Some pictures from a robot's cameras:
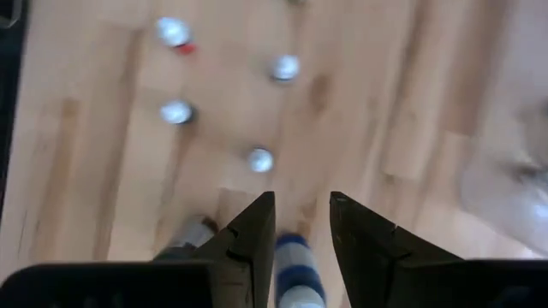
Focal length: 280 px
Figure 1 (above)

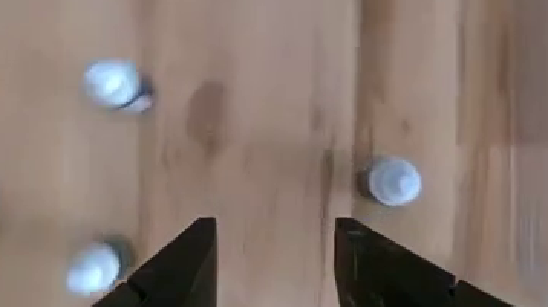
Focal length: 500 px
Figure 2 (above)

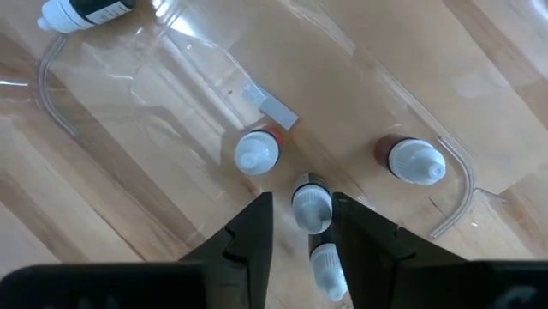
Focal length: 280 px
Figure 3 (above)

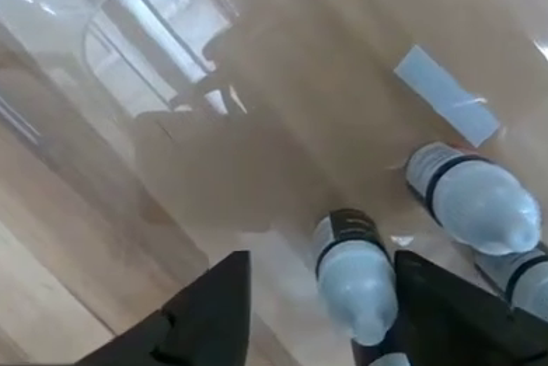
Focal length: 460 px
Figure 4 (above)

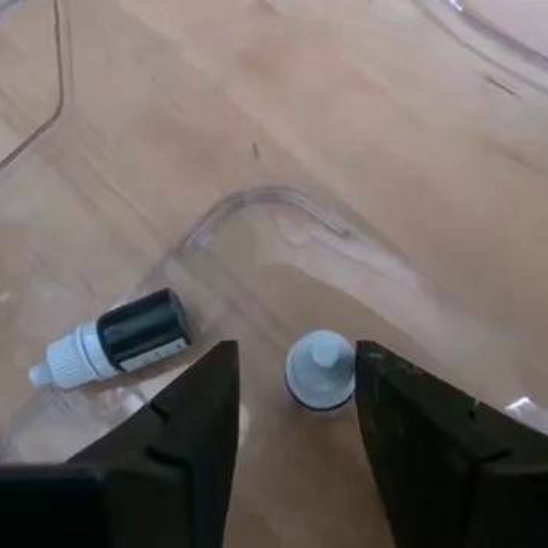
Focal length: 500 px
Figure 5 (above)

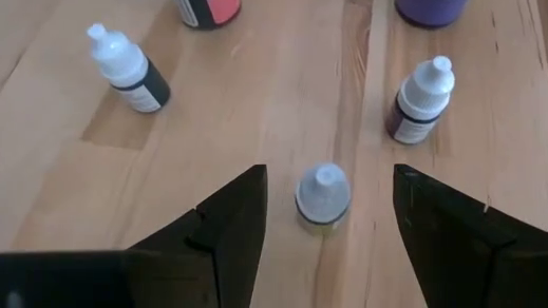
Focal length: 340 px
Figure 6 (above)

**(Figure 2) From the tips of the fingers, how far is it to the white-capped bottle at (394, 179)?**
Close to 82 mm.

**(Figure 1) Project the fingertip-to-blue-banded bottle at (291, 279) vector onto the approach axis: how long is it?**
46 mm forward.

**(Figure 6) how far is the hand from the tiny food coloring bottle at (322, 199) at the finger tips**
11 mm in a straight line.

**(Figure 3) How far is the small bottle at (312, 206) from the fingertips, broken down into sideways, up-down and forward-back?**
That's 3 mm to the right, 0 mm down and 3 mm back.

